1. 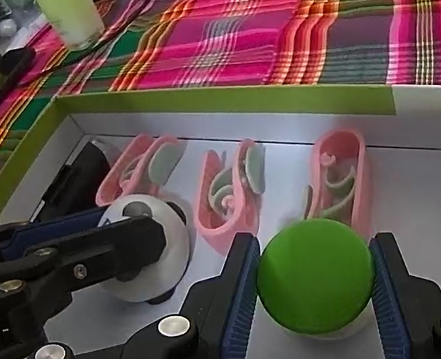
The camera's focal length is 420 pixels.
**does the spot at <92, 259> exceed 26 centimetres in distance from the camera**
No

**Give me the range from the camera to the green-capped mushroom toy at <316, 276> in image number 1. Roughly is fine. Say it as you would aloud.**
Eleven centimetres

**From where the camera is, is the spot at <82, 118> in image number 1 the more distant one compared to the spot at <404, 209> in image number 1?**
Yes

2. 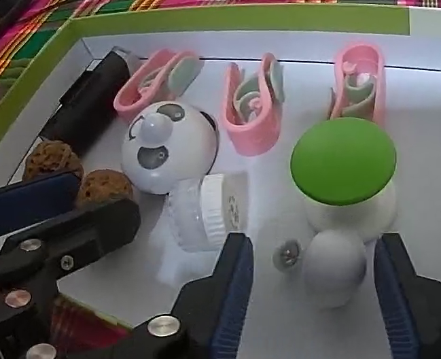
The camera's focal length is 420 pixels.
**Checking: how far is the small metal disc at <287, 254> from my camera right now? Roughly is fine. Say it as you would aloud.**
Fifteen centimetres

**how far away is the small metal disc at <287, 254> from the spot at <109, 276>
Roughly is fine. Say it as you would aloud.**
Seven centimetres

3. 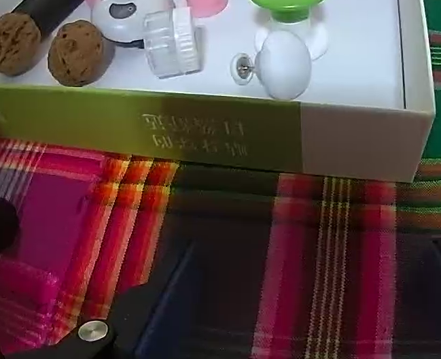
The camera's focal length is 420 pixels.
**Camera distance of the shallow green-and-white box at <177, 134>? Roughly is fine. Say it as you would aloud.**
Fourteen centimetres

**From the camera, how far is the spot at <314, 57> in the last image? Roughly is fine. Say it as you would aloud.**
Seventeen centimetres

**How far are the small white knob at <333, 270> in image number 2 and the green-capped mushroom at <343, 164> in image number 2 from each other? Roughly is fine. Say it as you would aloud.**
Three centimetres

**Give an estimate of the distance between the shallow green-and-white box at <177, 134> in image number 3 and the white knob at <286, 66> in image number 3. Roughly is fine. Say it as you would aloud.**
Five centimetres

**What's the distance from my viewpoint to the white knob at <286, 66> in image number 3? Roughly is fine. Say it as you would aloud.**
Fourteen centimetres

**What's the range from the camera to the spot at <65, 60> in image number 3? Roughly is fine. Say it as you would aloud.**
Seventeen centimetres

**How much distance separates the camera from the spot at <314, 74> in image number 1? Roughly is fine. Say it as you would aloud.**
Twenty-one centimetres

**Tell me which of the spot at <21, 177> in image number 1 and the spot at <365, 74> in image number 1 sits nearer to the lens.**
The spot at <365, 74> in image number 1

